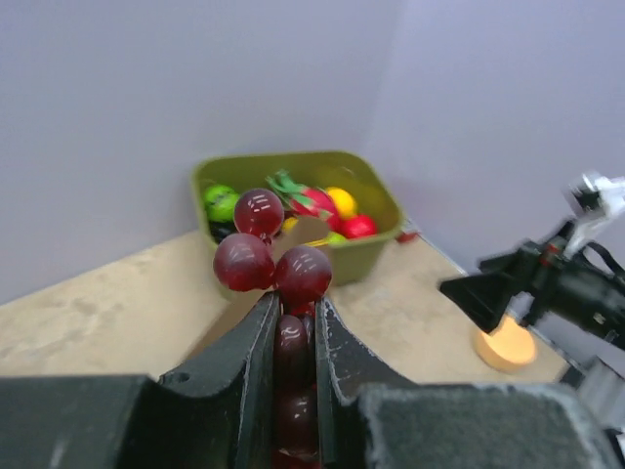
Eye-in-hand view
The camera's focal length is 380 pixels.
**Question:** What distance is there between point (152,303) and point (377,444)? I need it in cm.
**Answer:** 73.9

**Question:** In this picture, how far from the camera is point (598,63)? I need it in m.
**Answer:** 0.611

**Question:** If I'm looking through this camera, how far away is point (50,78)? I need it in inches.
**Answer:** 19.5

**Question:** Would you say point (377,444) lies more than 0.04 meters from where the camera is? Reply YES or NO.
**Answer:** NO

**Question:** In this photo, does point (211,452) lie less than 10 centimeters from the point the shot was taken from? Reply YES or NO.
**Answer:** YES

